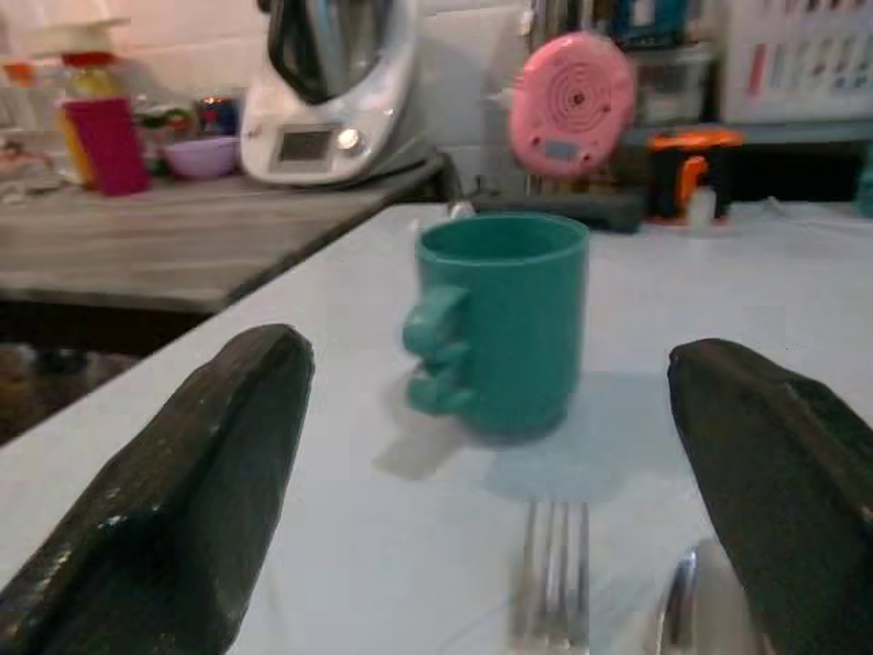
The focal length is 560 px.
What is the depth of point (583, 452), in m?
0.246
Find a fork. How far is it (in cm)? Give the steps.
Position in the image: (553, 571)
Opposite edges: (512, 576), (588, 576)
Size in the image = 588 - 512 = 76 px
Actual size ≈ 2.5 cm
Distance = focal length × actual size / size in the image = 560 × 2.5 / 76 = 18.4 cm
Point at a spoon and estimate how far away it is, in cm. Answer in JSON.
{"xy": [699, 603], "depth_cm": 15.4}
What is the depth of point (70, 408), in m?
0.317
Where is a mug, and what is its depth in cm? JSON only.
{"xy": [501, 324], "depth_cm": 22.1}
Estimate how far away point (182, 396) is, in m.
0.071
